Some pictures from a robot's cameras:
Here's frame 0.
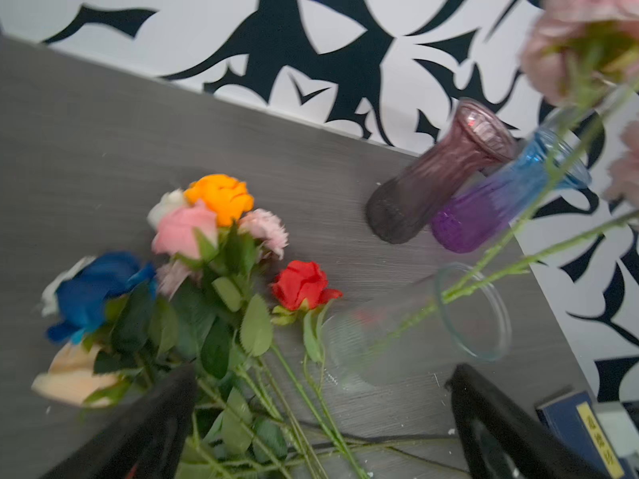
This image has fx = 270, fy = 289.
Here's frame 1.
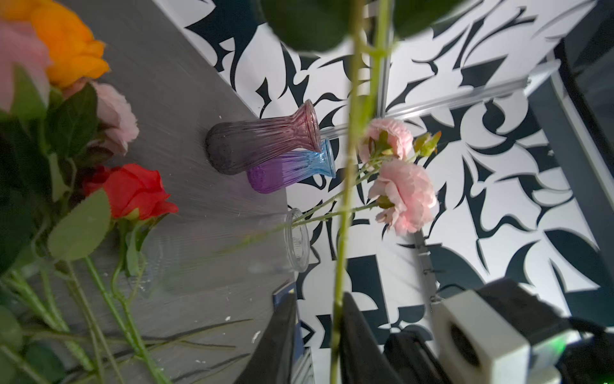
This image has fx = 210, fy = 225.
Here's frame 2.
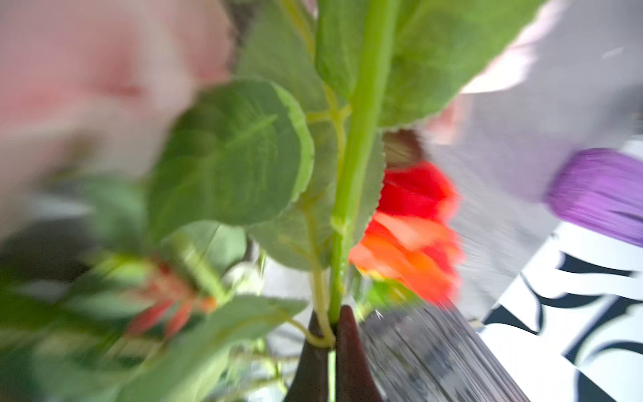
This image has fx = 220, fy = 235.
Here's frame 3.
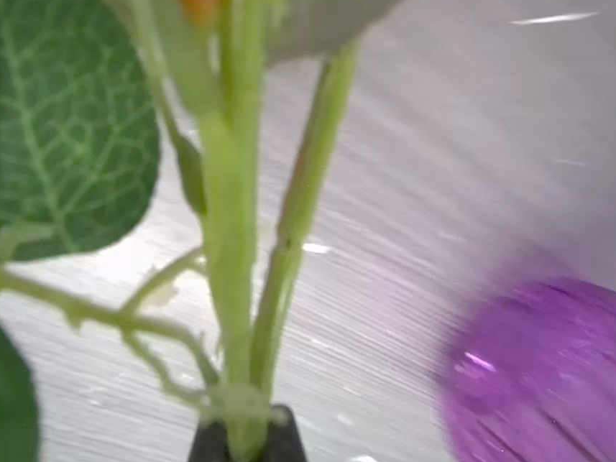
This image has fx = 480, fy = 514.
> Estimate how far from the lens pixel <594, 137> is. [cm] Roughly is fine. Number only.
22
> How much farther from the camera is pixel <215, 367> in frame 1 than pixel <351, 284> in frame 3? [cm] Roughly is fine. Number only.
13
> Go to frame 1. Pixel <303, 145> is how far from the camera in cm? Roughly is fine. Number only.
41
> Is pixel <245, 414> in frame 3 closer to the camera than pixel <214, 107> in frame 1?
Yes
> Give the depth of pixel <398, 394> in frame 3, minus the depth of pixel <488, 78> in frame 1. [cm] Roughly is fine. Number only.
-49
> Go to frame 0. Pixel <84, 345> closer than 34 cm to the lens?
Yes
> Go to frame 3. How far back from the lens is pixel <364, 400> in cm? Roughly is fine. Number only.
26
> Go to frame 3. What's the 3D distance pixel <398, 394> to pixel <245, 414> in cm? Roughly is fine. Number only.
19
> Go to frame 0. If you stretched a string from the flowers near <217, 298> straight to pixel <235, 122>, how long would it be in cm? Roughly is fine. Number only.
31
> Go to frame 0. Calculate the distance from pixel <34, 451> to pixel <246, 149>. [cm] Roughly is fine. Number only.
38
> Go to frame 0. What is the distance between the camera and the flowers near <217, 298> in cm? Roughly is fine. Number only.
27
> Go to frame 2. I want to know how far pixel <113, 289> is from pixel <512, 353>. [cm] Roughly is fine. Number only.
79
